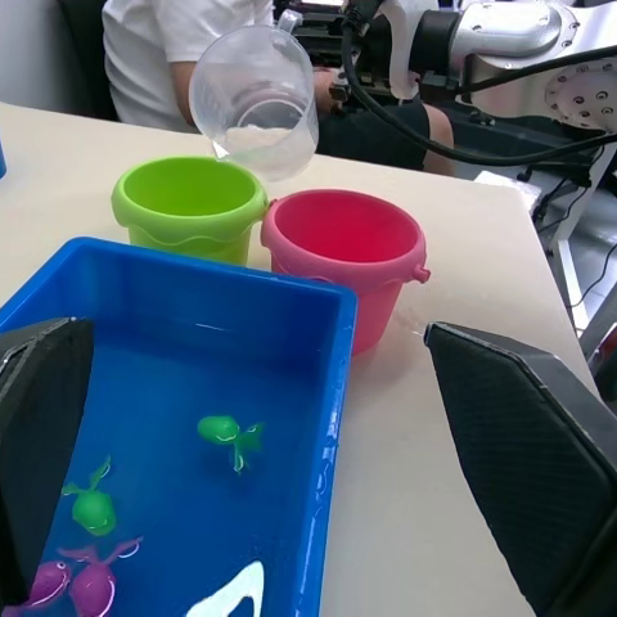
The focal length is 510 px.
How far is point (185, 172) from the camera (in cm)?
43.1
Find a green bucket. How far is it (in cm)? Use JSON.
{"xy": [189, 203], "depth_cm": 43.8}
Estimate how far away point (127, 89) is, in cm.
95.6
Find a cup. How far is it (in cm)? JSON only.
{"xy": [255, 97], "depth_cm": 41.4}
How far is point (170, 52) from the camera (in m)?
0.870
